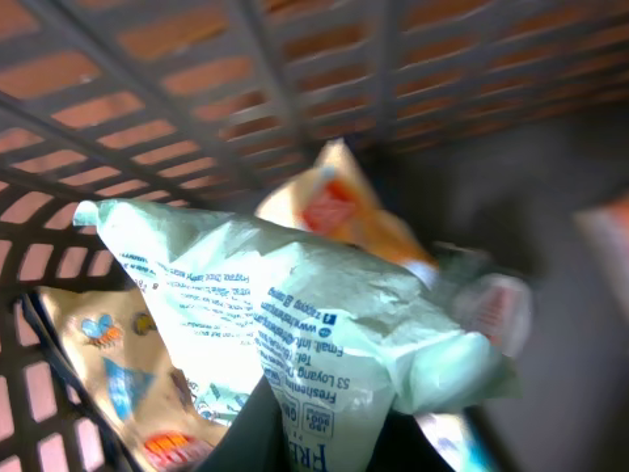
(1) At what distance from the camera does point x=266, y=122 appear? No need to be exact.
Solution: 17 cm
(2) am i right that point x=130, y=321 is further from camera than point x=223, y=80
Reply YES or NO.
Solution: YES
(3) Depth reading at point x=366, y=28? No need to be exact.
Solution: 12 cm
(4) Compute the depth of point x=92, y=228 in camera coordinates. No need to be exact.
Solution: 23 cm
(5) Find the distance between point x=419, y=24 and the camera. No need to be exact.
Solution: 12 cm
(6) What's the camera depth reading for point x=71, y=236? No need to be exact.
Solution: 22 cm
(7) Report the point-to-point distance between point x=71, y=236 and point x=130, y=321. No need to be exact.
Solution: 5 cm
